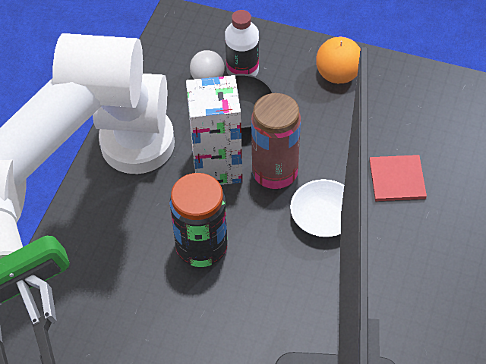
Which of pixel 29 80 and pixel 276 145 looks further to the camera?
pixel 29 80

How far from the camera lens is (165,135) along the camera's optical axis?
1564 millimetres

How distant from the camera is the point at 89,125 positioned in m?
2.77

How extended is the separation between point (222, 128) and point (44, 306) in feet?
1.42

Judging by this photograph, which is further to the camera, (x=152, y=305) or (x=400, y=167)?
(x=400, y=167)

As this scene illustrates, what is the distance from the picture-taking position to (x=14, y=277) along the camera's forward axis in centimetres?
114.2

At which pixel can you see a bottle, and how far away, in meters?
(241,45), 1.599 meters

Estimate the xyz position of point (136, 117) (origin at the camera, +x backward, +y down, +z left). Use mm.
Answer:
(-1468, -93, 155)

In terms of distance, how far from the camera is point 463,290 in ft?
4.73

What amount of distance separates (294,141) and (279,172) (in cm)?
6.6

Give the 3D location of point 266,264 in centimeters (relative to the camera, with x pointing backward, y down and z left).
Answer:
(-147.1, 12.0, -3.4)

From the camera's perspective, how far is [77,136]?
2752 mm

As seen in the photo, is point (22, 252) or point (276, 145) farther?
point (276, 145)

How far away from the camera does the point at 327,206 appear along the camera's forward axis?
152.2 centimetres

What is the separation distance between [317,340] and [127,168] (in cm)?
40.0

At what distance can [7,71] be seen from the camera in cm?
289.0

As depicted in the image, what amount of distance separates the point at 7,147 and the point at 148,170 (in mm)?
359

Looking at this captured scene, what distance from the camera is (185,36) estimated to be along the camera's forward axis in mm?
1730
